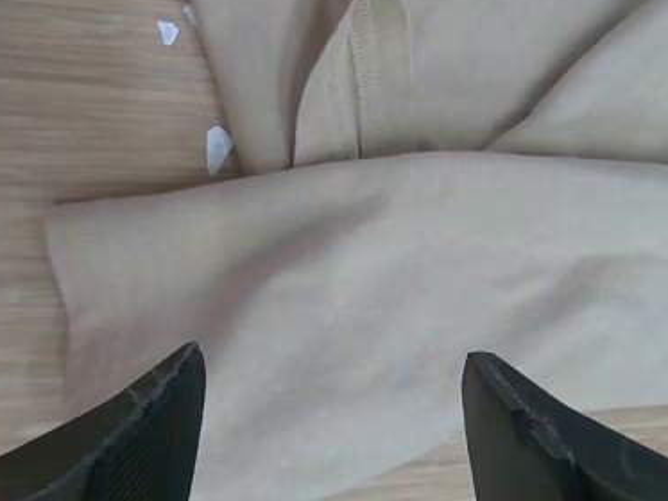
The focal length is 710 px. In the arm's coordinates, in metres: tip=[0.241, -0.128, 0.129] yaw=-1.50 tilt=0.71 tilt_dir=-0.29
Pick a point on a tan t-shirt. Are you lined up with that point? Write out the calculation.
Tan t-shirt: at (496, 310)
Spot straight below the gripper: (251, 263)
Offset right in the image ~ 0.101 m
Offset up in the image ~ -0.027 m
Image right, in the arm's axes = (cos(yaw), sin(yaw)) = (cos(-1.50), sin(-1.50)) = (0.071, -0.997)
Image up, in the arm's axes = (-sin(yaw), cos(yaw)) = (0.997, 0.071)
Move = offset right * image right + offset up * image up = 0.101 * (0.071, -0.997) + (-0.027) * (0.997, 0.071) = (-0.020, -0.103) m
Goal = tip + move = (0.241, -0.128) + (-0.020, -0.103) = (0.221, -0.231) m
Distance to move = sqrt((-0.020)**2 + (-0.103)**2) = 0.105 m
Lined up (within 0.02 m)? 0.105 >= 0.02, so no
